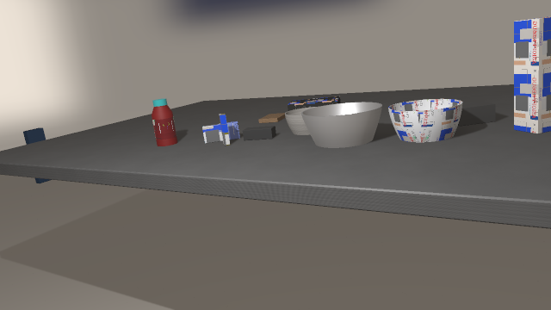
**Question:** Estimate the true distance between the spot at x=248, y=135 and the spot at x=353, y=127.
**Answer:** 26.2 centimetres

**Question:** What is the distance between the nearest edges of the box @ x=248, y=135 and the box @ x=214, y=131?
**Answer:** 1.9 centimetres

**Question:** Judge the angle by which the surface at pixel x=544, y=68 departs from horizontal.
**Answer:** 90 degrees

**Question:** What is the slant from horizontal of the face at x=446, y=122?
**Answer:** 74 degrees

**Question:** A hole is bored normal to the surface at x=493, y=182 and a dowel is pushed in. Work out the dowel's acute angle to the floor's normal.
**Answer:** 0 degrees

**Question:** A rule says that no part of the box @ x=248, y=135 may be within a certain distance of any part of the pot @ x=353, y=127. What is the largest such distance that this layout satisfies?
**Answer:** 9.9 centimetres

